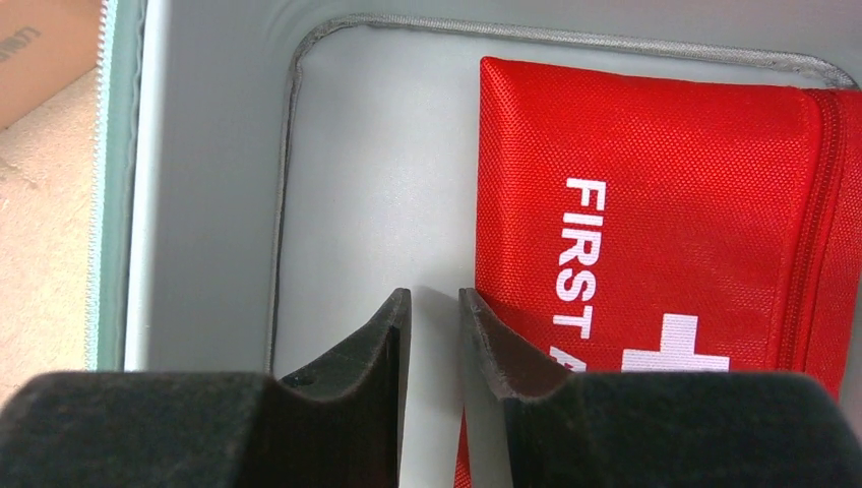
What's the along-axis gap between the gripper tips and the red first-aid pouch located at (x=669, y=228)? 1.2 cm.
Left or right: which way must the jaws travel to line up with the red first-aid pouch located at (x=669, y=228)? Right.
